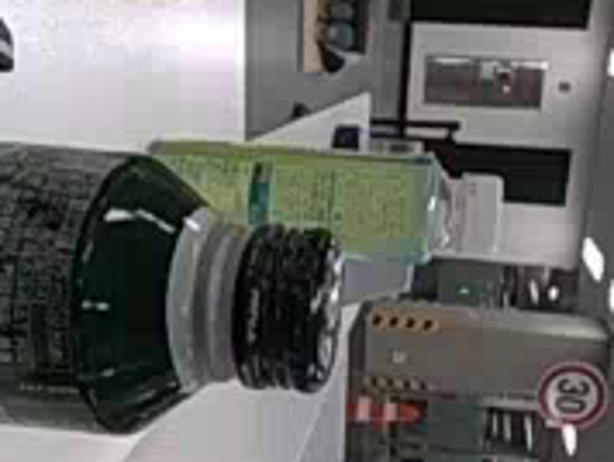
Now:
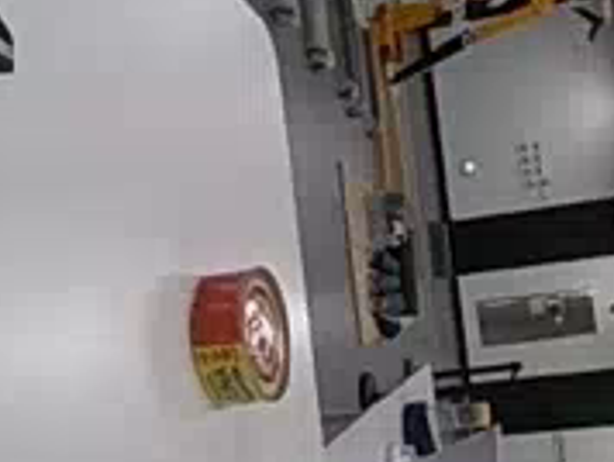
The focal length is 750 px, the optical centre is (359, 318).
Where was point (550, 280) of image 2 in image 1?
[505, 45]
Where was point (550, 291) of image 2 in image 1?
[503, 57]
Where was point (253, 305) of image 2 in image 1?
out of view
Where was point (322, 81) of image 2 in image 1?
out of view
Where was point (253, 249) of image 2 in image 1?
out of view
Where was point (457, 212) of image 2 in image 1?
out of view
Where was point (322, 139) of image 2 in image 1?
out of view
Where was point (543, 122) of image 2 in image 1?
out of view
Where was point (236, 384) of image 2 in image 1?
out of view
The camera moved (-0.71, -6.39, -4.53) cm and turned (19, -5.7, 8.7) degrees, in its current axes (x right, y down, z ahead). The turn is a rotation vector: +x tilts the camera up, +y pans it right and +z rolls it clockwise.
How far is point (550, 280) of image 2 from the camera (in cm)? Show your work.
In image 1: (505, 45)
Lens distortion: small
Without the rotation = (505, 45) rotated by (-19, 5.7, -8.7) degrees = (549, 278)
Disparity in y = 278 - 280 = -2 px, too small to triangulate
Estimated depth ≈ 1052.3 cm
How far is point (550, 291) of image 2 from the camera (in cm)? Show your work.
In image 1: (503, 57)
Lens distortion: small
Without the rotation = (503, 57) rotated by (-19, 5.7, -8.7) degrees = (550, 289)
Disparity in y = 289 - 291 = -2 px, too small to triangulate
Estimated depth ≈ 1053.2 cm
